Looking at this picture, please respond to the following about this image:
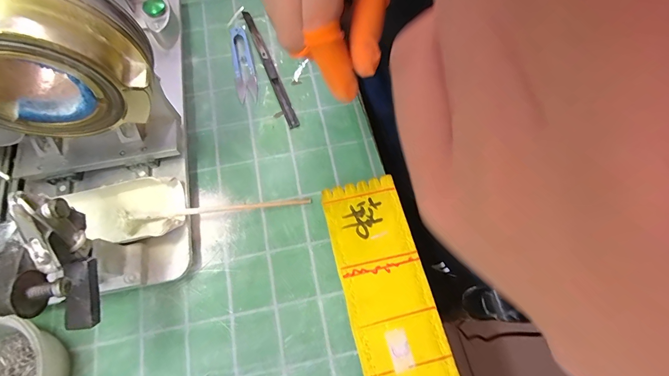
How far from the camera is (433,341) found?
260 mm

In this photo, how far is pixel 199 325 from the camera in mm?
282

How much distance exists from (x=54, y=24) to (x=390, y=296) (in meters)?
0.28

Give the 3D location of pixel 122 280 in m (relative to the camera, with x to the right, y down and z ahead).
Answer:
(-0.171, 0.074, 0.264)

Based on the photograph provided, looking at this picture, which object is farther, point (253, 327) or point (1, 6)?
point (253, 327)

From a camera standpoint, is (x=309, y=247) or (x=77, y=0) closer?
(x=77, y=0)

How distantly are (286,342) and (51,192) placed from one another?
258 millimetres

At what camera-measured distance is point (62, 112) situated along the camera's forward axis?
21.3 cm

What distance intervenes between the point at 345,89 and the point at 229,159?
0.577ft

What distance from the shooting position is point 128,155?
0.961ft

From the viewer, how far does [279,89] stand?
367 mm

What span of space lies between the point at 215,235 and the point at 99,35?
0.18 m

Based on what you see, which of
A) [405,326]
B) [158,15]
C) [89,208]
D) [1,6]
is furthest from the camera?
[158,15]

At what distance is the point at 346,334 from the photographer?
283 mm

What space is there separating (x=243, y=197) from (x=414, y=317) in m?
0.19

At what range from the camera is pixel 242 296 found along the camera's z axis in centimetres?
29.1

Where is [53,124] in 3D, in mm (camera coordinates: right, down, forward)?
(-190, -43, 218)

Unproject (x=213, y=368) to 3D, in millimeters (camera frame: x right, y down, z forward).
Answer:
(-99, 147, 271)

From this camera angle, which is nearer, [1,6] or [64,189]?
[1,6]

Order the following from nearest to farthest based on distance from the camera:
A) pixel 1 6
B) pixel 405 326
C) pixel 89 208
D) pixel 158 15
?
1. pixel 1 6
2. pixel 405 326
3. pixel 89 208
4. pixel 158 15

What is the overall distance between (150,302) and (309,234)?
15.0cm

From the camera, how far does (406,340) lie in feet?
0.85

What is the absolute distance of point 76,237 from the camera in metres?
0.19
